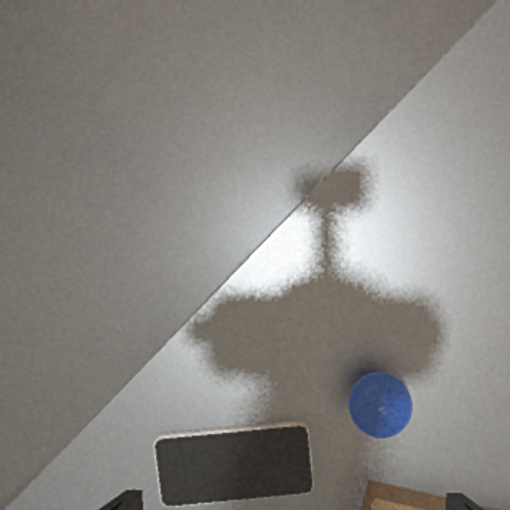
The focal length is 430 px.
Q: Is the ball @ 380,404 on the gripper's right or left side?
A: Right, no doubt.
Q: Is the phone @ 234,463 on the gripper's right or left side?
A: Left, no doubt.
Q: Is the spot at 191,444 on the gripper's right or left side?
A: Left, no doubt.
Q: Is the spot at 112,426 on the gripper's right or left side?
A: Left, no doubt.
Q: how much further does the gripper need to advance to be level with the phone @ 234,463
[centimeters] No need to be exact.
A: 27 cm from the fingertips.
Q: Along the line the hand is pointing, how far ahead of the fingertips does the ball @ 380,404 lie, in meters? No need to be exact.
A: Something like 0.23 m.
